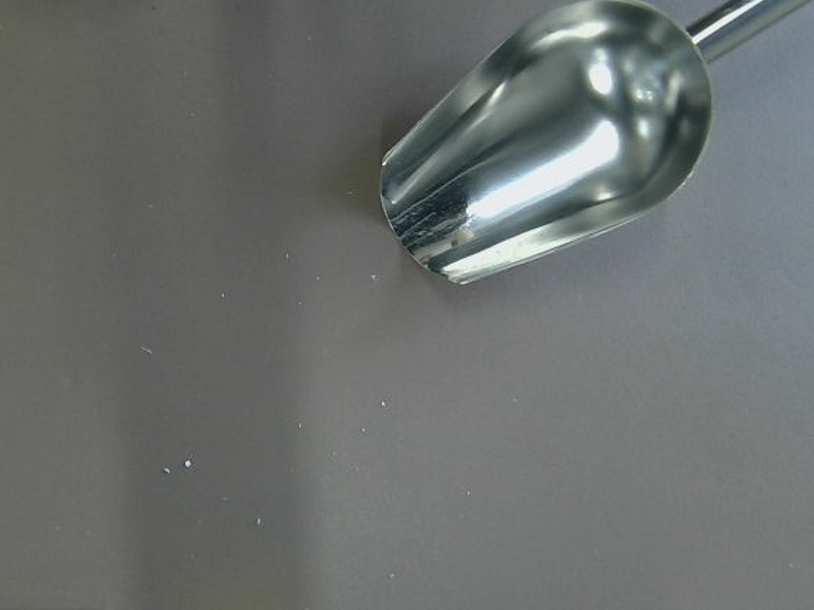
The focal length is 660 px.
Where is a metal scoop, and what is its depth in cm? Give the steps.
Position in the image: (543, 140)
Edges: (566, 6), (652, 205)
Apparent size = sqrt((652 - 566)^2 + (205 - 6)^2) = 217 px
Actual size ≈ 9.4 cm
Depth = focal length * actual size / apparent size = 660 * 9.4 / 217 = 28.6 cm
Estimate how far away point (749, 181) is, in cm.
31.7
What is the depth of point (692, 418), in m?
0.322
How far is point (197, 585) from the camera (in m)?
0.330
